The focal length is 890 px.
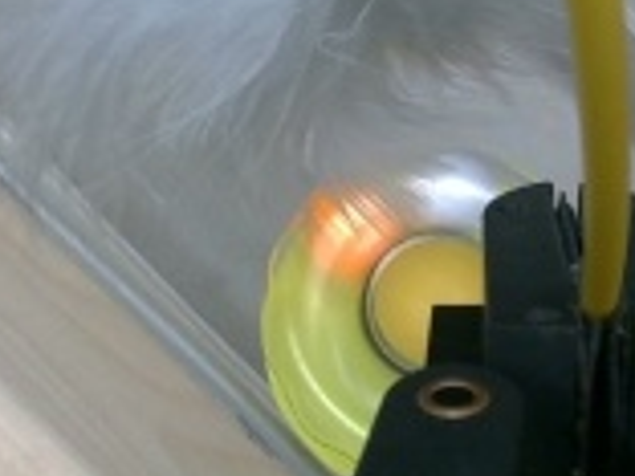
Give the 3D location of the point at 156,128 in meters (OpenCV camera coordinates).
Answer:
(-0.075, -0.054, 0.450)

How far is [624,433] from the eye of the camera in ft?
0.26

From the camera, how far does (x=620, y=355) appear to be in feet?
0.26

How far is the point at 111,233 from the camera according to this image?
1.459 feet

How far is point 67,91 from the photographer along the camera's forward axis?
453mm

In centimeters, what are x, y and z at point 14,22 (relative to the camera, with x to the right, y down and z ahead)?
(-14.5, -10.6, 46.3)

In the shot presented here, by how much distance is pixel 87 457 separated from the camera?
43.5 centimetres

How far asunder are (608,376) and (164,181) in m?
0.38

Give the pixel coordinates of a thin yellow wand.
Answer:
(584, 2)

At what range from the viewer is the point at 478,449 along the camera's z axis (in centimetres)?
6.8

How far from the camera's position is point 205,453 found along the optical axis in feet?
1.42

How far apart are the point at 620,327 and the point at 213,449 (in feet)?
1.22

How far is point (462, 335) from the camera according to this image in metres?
0.09

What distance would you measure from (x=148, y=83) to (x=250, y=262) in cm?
10.0
